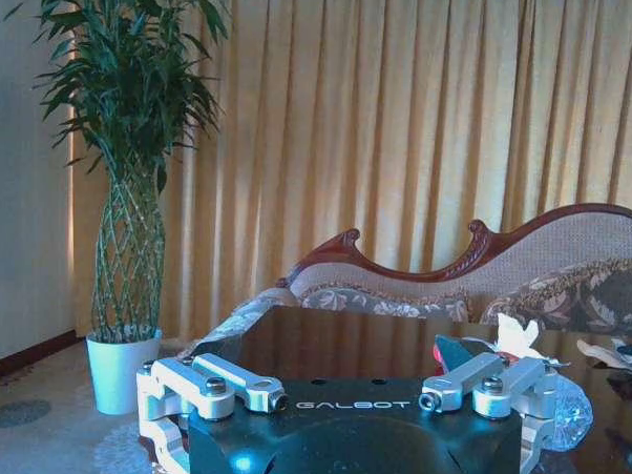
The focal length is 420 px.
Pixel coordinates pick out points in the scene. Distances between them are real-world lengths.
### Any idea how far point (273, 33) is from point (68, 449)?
7.6 ft

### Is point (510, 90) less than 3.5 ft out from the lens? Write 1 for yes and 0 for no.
0

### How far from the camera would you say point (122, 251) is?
6.2 ft

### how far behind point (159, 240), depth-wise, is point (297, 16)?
1.4 ft

